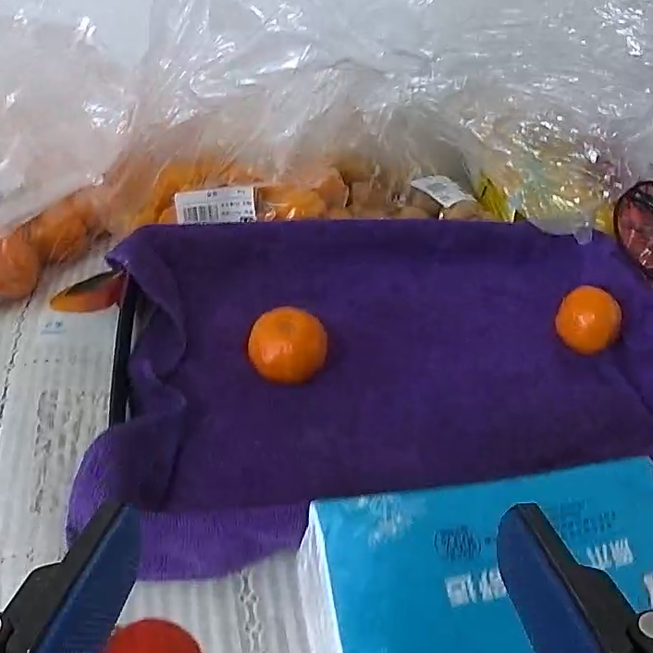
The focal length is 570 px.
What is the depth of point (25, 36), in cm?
20.7
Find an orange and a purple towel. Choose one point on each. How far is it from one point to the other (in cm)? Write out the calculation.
Orange: pixel (285, 342), depth ≈ 28.5 cm
Purple towel: pixel (449, 375), depth ≈ 31.8 cm
Offset across the image ≈ 9.3 cm
Depth offset = 31.8 - 28.5 = 3.3 cm
Distance = √(offset across the image² + depth offset²) = √(9.3² + 3.3²) = 9.9 cm
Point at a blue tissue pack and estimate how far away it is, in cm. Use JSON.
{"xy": [419, 639], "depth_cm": 16.0}
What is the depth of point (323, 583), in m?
0.183
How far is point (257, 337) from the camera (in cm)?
29.0
